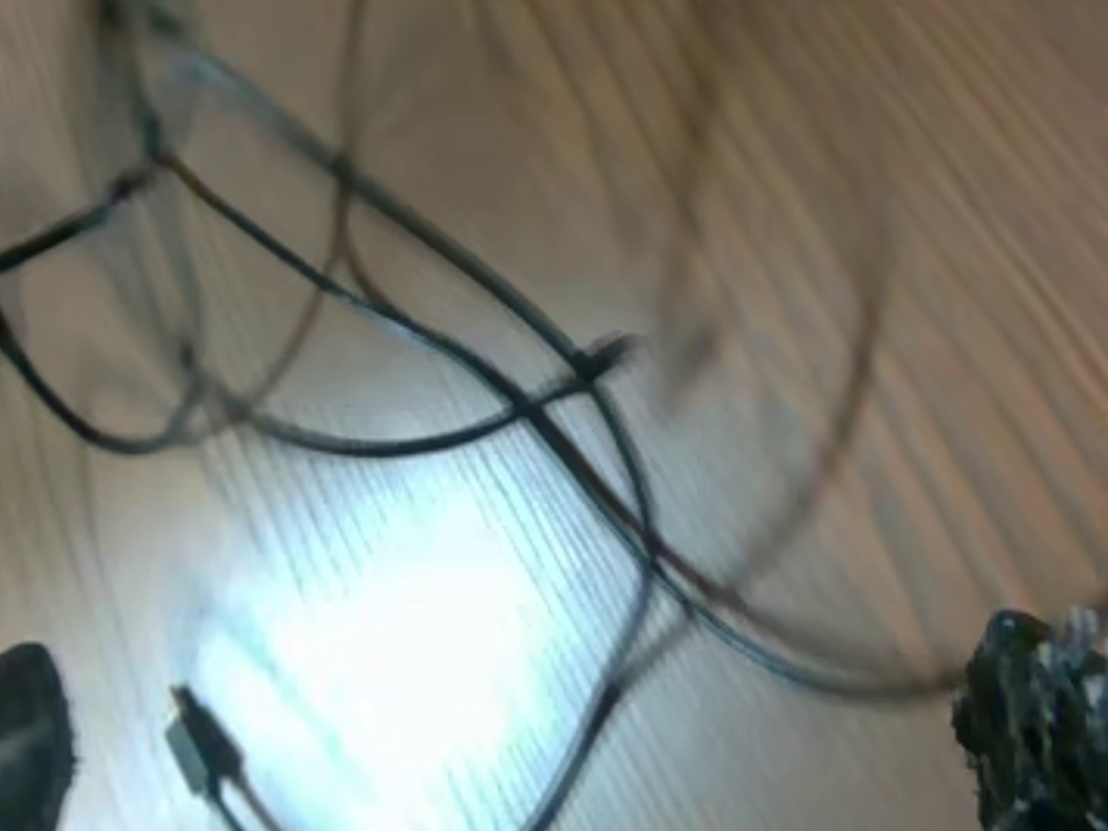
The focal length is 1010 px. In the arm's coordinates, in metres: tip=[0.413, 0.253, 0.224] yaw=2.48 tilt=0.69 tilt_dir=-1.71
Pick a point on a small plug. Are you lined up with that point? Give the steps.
Small plug: at (197, 739)
Where the gripper would land, going straight down: (785, 587)
Gap right in the image: about -0.223 m
Gap up in the image: about -0.063 m
Image right, in the arm's axes = (cos(yaw), sin(yaw)) = (cos(2.48), sin(2.48)) = (-0.789, 0.614)
Image up, in the arm's axes = (-sin(yaw), cos(yaw)) = (-0.614, -0.789)
Move = gap right * image right + gap up * image up = -0.223 * (-0.789, 0.614) + (-0.063) * (-0.614, -0.789) = (0.215, -0.087) m
Target = tip + move = (0.413, 0.253) + (0.215, -0.087) = (0.628, 0.166) m
Length of the move = sqrt(0.215^2 + (-0.087)^2) = 0.232 m
Lined up (within 0.02 m)? 0.232 >= 0.02, so no
